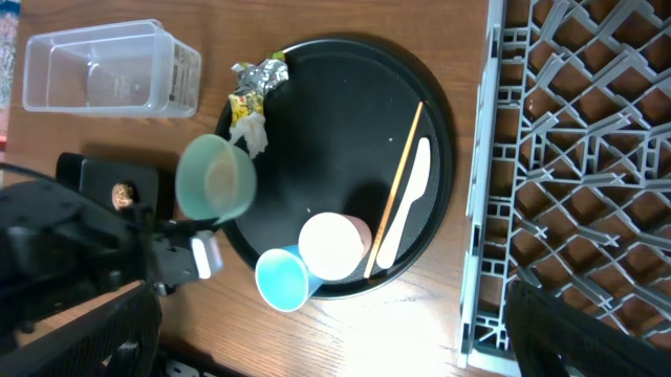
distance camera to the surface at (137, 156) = 24.5 inches.
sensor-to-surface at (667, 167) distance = 13.3 inches.
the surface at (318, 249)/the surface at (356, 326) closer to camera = The surface at (318, 249).
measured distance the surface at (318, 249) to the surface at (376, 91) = 8.8 inches.
